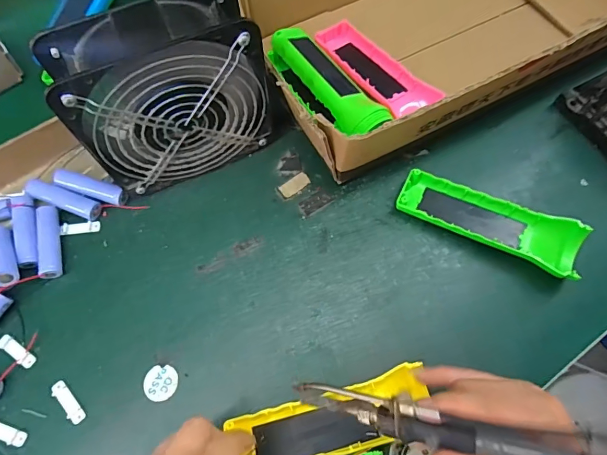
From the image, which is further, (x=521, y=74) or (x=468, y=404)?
(x=521, y=74)

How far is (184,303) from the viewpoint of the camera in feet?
1.15

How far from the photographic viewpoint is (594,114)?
0.39 metres

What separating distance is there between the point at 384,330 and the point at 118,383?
221 mm

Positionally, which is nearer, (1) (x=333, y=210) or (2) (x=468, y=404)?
(2) (x=468, y=404)

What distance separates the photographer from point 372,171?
39.8 centimetres

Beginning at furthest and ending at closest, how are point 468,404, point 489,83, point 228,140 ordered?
point 228,140 > point 489,83 > point 468,404

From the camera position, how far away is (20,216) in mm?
369

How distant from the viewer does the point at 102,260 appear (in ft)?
1.20

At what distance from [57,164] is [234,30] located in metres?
0.23

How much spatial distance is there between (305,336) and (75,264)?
21.7 cm

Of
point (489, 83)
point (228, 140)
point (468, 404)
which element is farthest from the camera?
point (228, 140)

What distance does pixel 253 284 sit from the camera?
0.36 metres

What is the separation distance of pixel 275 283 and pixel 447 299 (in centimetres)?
14.8

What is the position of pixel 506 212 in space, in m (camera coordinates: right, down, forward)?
(0.180, -0.014, 0.362)

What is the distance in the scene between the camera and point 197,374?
1.090 feet

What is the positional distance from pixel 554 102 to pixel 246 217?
0.33 metres

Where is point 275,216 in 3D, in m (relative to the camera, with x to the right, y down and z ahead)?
(-0.026, -0.010, 0.384)

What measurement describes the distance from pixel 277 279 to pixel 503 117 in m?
0.28

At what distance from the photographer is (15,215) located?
0.37 metres

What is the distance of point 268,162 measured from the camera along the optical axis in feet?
1.33

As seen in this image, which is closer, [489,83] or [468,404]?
[468,404]

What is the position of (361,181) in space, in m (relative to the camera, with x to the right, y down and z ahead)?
(0.056, -0.044, 0.394)
